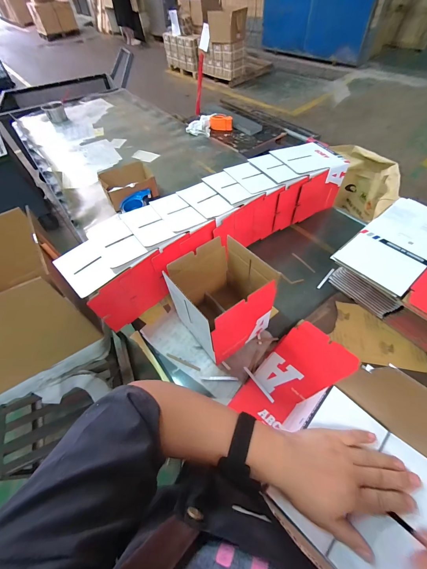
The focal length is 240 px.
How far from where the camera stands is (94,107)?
165.5 centimetres

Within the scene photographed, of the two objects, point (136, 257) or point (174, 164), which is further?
point (174, 164)

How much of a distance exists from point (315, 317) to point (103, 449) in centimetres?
58.8

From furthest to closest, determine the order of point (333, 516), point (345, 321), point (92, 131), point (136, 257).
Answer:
point (92, 131)
point (345, 321)
point (136, 257)
point (333, 516)

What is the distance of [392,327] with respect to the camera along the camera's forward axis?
629 millimetres

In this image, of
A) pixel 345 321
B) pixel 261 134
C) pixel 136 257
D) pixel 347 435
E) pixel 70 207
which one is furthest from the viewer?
pixel 261 134

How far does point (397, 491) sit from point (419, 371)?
384 mm

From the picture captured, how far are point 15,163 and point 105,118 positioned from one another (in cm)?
96.0

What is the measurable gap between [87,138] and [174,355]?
1.403 metres

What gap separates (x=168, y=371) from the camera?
23.73 inches

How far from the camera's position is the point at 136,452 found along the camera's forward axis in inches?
8.92

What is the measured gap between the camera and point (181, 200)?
0.698 metres

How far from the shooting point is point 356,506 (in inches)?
10.71

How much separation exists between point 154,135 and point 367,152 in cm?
109.8

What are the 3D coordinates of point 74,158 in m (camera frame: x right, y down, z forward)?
(-0.727, -0.657, 1.266)

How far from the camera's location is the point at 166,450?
28.0 centimetres

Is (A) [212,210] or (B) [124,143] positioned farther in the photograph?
(B) [124,143]

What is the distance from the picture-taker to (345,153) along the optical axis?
4.170 feet

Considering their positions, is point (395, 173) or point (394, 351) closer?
point (394, 351)

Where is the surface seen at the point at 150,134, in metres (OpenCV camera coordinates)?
(-0.351, -0.828, 1.339)

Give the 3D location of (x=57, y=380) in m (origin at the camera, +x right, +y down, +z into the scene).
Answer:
(-0.647, 0.396, 1.002)

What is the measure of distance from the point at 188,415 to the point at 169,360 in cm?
34.6

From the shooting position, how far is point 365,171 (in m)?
1.237
